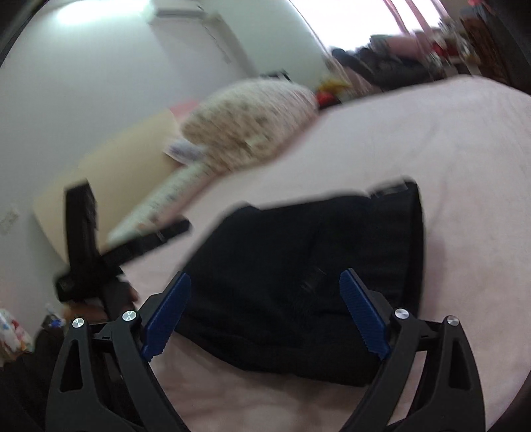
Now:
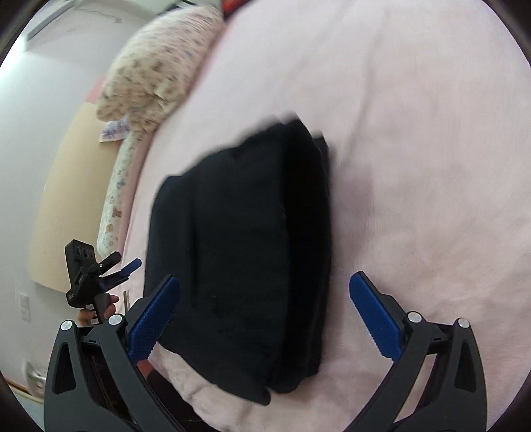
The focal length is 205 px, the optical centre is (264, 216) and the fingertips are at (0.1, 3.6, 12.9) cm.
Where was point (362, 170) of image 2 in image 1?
[439, 239]
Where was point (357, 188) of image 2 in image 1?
[437, 247]
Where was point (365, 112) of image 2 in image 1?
[441, 208]
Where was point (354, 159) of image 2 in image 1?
[434, 232]
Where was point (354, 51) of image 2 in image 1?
[435, 170]
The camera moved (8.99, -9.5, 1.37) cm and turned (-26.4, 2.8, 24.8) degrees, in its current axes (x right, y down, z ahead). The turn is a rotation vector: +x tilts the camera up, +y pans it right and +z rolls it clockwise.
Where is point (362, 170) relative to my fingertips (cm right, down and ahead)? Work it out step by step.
Same point in image 1: (439, 239)
Lens distortion: too large to triangulate
Depth by eye ≈ 13.1 cm
Right of the camera ≈ 7.0 cm
Down from the camera ≈ -3.3 cm
From the fingertips = (right, down, depth) - fingertips = (7.0, -3.3, 13.1) - (0.1, 3.6, 12.9) = (6.9, -6.9, 0.2) cm
Between the fingers? no
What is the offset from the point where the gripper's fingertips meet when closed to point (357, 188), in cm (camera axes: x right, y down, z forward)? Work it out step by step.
Same point in image 1: (437, 247)
Lens distortion: too large to triangulate
Depth by eye ≈ 13.1 cm
Right of the camera ≈ 6.5 cm
Down from the camera ≈ -1.9 cm
From the fingertips = (right, down, depth) - fingertips = (6.5, -1.9, 13.1) - (0.1, 3.6, 12.9) = (6.4, -5.5, 0.2) cm
Between the fingers? no
